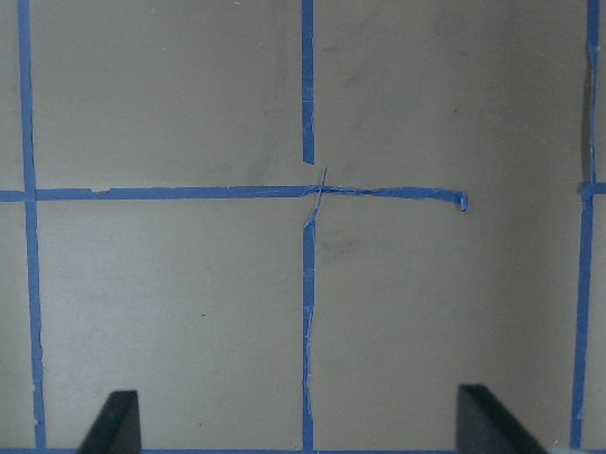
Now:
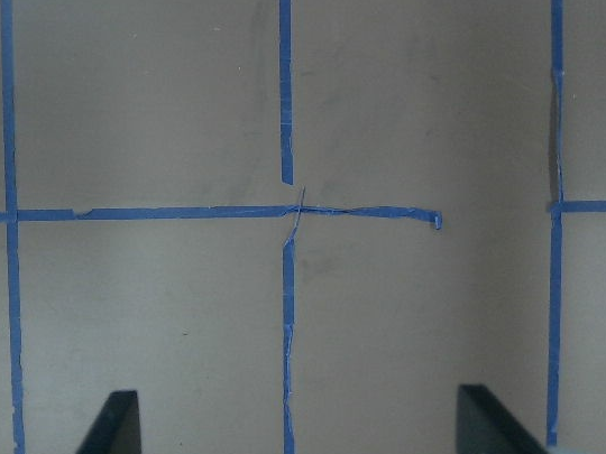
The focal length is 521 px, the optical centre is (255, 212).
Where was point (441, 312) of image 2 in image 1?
[465, 295]
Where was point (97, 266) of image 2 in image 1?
[115, 246]
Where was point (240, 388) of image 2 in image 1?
[259, 369]
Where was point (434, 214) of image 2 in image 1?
[460, 195]
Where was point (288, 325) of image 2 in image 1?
[308, 307]
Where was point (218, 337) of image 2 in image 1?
[237, 319]
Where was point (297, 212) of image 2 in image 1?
[319, 192]
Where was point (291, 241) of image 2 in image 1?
[311, 222]
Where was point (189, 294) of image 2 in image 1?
[207, 275]
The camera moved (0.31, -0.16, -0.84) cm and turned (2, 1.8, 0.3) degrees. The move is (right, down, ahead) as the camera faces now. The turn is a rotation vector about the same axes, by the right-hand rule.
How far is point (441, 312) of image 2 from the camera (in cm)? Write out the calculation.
Same point in image 1: (465, 295)
Lens distortion: small
With the camera's turn undone = (465, 295) rotated by (-2, -1.8, -0.3) degrees = (448, 312)
Shift in x = 448 - 441 = 7 px, too small to triangulate
Depth by eye ≈ 46.5 cm
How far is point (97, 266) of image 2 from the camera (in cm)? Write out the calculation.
Same point in image 1: (115, 246)
Lens distortion: small
With the camera's turn undone = (115, 246) rotated by (-2, -1.8, -0.3) degrees = (97, 265)
Shift in y = 265 - 266 = -1 px, too small to triangulate
Depth by eye ≈ 46.3 cm
